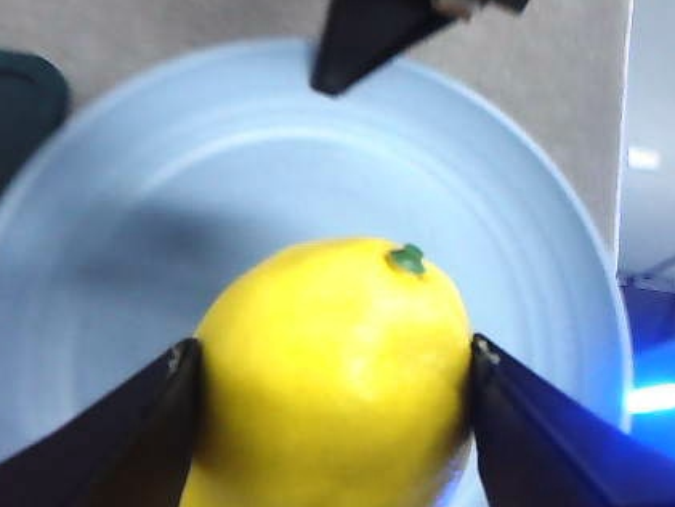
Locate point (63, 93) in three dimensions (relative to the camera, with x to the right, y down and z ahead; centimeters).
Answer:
(-14.6, -8.5, 38.5)

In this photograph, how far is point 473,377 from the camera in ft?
0.396

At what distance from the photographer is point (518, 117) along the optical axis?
379mm

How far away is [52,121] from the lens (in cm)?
38.2

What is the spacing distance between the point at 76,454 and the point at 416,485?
0.124 ft

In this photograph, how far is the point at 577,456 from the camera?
0.080m

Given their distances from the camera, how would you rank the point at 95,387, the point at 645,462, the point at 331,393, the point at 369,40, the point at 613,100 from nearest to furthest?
1. the point at 645,462
2. the point at 331,393
3. the point at 369,40
4. the point at 95,387
5. the point at 613,100

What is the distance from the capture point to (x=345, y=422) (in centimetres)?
10.5

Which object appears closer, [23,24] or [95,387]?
[95,387]

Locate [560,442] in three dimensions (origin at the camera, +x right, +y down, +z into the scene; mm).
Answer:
(25, 21, 84)

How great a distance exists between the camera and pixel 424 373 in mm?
114

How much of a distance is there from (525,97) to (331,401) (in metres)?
0.307

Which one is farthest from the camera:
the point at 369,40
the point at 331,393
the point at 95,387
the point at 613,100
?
the point at 613,100

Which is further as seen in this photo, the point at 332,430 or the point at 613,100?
the point at 613,100

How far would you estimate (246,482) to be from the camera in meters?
0.084

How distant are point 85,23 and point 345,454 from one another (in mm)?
358

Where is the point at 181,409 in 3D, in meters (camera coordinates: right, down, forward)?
(-0.023, 0.023, 0.110)

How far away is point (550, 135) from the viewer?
376 millimetres

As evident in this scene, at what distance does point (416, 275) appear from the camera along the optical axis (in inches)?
4.87

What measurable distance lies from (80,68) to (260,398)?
333 millimetres

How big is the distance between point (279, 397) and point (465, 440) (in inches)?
1.36
